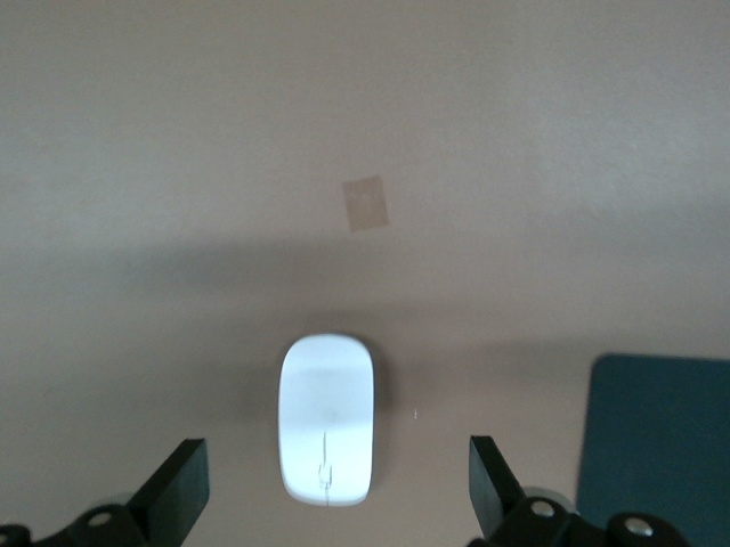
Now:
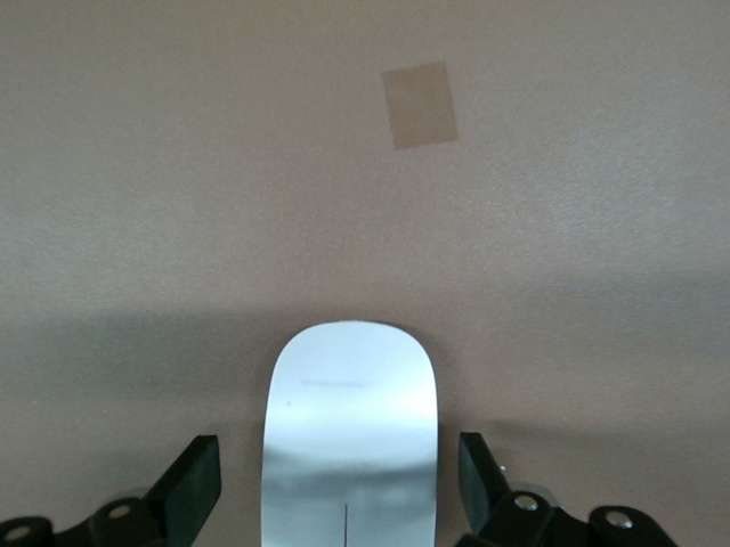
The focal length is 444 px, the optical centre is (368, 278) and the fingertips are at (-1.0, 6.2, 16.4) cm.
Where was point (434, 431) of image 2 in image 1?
[373, 402]
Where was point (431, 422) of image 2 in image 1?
[372, 397]
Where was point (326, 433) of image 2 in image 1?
[313, 401]
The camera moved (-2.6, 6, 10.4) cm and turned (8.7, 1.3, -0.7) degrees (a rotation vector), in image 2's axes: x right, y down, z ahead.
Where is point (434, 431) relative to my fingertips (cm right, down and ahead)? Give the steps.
Same point in image 1: (373, 402)
Lens distortion: small
Corrected for the turn = (373, 402) rotated by (-8.7, -1.3, 0.7) degrees = (361, 479)
Shift in x = 361 − 434 = -73 px
Pixels from centre = 361 − 368 = -7 px
Depth = (focal length × move right − pixels from centre × move ahead) ÷ shift = (444 × (-2.6) − (-7) × 10.4) ÷ (-73) = (-1154.4 − (-72.8)) ÷ (-73) = -1081.6 ÷ (-73) = 14.8 cm
Right of the camera = (x − centre x) × depth ÷ focal length = (434 − 368) × 14.8 ÷ 444 = 2.2 cm
Down from the camera = (y − centre y) × depth ÷ focal length = (431 − 278) × 14.8 ÷ 444 = 5.1 cm
Offset = (right, down, depth) − fingertips = (2.2, 5.1, 14.8) − (-1.0, 6.2, 16.4) = (3.2, -1.1, -1.6) cm
Between the fingers? maybe
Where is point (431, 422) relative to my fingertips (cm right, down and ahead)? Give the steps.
Same point in image 1: (372, 397)
Lens distortion: small
Corrected for the turn = (372, 397) rotated by (-8.7, -1.3, 0.7) degrees = (360, 473)
Shift in x = 360 − 431 = -71 px
Pixels from centre = 360 − 368 = -8 px
Depth = (focal length × move right − pixels from centre × move ahead) ÷ shift = (444 × (-2.6) − (-8) × 10.4) ÷ (-71) = (-1154.4 − (-83.2)) ÷ (-71) = -1071.2 ÷ (-71) = 15.1 cm
Right of the camera = (x − centre x) × depth ÷ focal length = (431 − 368) × 15.1 ÷ 444 = 2.1 cm
Down from the camera = (y − centre y) × depth ÷ focal length = (422 − 278) × 15.1 ÷ 444 = 4.9 cm
Offset = (right, down, depth) − fingertips = (2.1, 4.9, 15.1) − (-1.0, 6.2, 16.4) = (3.1, -1.3, -1.3) cm
Between the fingers? maybe
